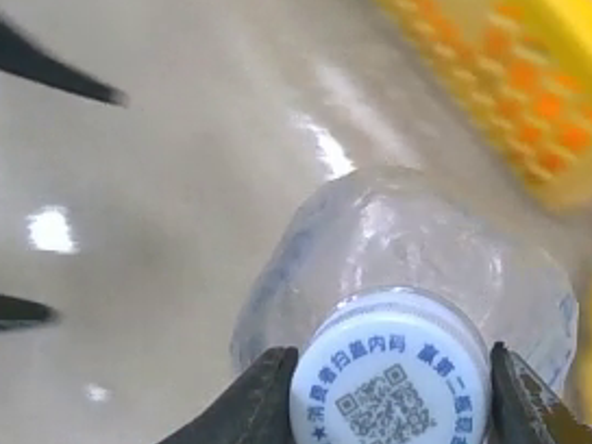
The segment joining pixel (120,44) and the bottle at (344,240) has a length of thirty-five centimetres.
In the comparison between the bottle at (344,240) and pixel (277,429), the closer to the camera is pixel (277,429).
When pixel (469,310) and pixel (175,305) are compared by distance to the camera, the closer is pixel (469,310).
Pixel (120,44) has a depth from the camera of forty-nine centimetres.
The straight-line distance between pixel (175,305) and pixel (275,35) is sixteen centimetres.
